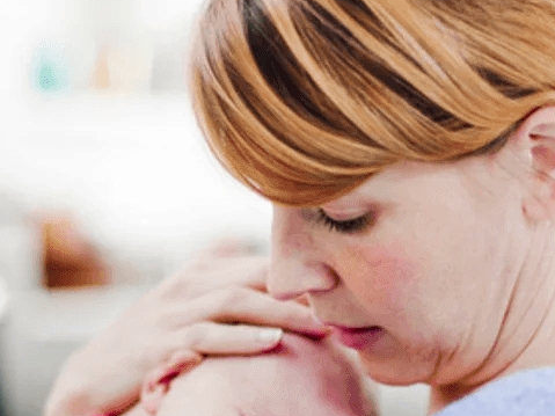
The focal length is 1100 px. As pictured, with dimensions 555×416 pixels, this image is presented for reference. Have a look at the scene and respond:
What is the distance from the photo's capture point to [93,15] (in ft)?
9.61

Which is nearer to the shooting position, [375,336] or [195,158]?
[375,336]

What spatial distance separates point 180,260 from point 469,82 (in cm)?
224

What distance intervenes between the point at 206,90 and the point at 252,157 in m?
0.07

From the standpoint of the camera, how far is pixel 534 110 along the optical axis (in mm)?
739

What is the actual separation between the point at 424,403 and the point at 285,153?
1.59 m

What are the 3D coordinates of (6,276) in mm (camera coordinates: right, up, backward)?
(-594, -153, -2504)

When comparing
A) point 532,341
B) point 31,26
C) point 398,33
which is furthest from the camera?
point 31,26

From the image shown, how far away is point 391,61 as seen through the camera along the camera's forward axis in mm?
708

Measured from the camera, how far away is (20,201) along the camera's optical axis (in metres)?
2.70

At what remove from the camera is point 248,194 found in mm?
2982

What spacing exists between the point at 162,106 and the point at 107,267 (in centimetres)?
43

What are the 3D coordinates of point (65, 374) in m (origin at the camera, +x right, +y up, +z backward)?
(-0.19, -0.15, -1.03)

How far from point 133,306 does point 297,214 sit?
0.30 meters

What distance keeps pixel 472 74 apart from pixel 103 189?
87.6 inches

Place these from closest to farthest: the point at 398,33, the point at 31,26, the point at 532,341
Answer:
the point at 398,33 < the point at 532,341 < the point at 31,26

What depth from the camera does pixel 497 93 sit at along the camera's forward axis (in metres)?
0.72

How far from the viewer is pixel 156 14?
9.80 ft

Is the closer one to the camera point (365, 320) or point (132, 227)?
point (365, 320)

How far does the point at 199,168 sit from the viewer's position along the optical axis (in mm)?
2944

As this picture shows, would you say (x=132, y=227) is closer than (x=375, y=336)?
No

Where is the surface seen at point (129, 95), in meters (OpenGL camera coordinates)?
(-0.37, 0.28, -2.83)

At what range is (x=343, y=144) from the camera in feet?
2.35
